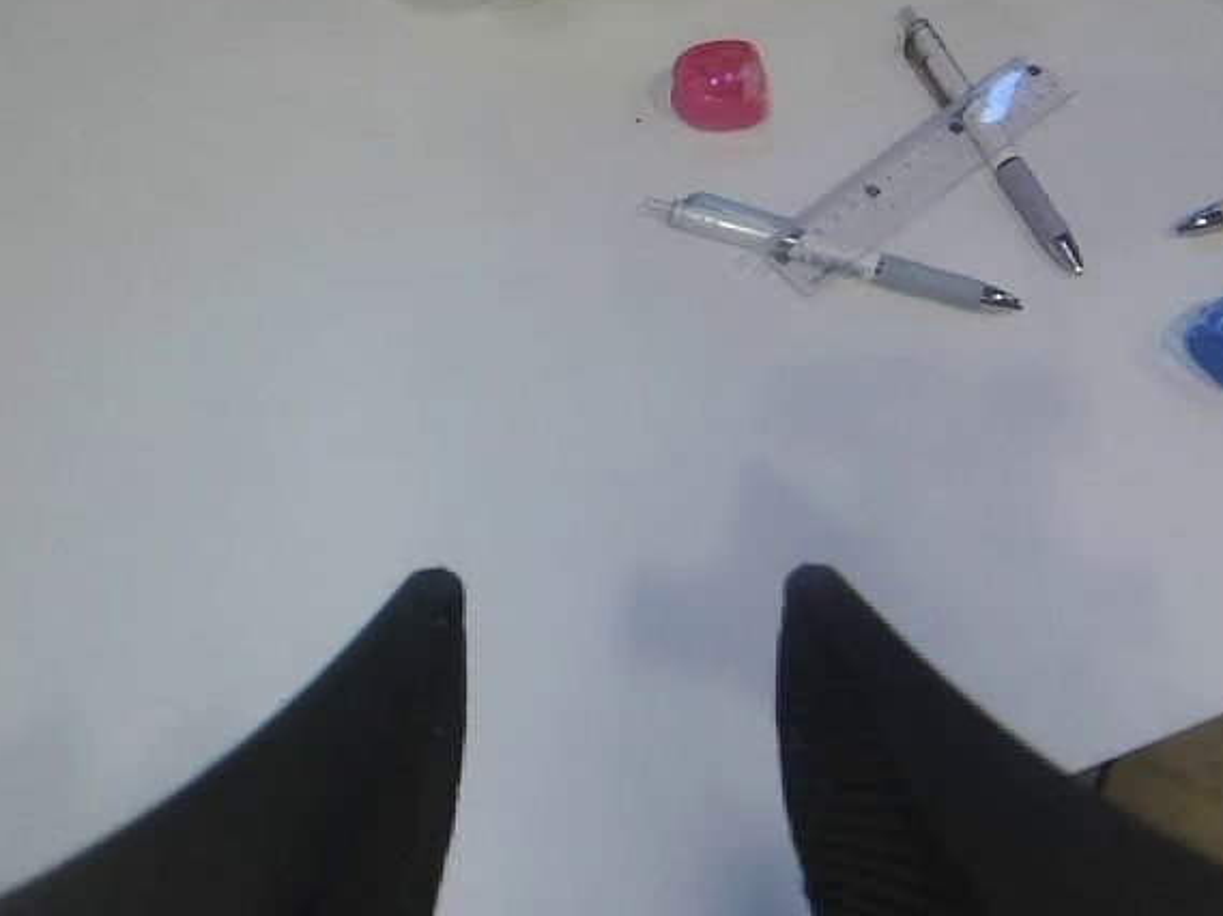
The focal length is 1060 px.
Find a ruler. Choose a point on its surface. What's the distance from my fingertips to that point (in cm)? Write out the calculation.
Where the fingertips would meet: at (622, 643), depth ≈ 12.0 cm
Ruler: at (925, 164), depth ≈ 43.4 cm
Forward = object depth - fingertip depth = 43.4 - 12.0 = 31.4 cm
Right of the fingertips ≈ 12.9 cm
Down from the fingertips ≈ -11.4 cm
Total distance = sqrt(forward^2 + right^2 + down^2) = sqrt(31.4^2 + 12.9^2 + (-11.4)^2) = 35.8 cm
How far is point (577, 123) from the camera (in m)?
0.454
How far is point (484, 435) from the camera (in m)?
0.382
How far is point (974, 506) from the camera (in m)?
0.370
